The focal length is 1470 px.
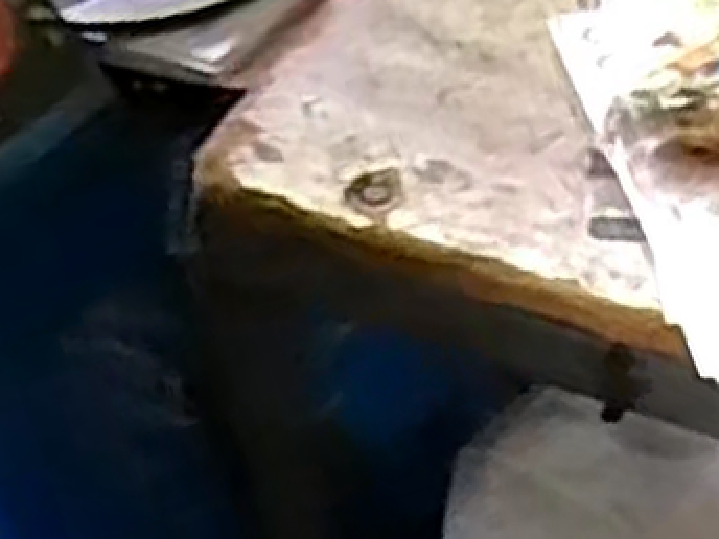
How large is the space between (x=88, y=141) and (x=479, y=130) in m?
0.151

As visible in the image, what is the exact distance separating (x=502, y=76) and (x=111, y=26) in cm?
15.6

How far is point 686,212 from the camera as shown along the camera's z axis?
20.11 inches

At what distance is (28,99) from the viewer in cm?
57.8

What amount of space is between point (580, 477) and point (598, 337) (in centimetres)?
13.4

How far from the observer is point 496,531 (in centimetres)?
60.6

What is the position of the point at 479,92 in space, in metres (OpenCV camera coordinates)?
(0.048, -0.070, 0.591)

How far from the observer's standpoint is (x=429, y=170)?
1.837ft

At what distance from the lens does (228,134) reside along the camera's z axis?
578 millimetres

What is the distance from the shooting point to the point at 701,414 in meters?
0.515

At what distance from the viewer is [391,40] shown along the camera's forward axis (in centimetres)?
62.1

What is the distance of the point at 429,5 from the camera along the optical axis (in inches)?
25.02

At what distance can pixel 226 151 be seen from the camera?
1.874 feet

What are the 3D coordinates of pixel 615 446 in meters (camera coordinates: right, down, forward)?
(0.110, 0.076, 0.629)

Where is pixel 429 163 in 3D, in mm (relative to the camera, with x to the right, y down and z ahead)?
(27, -39, 562)
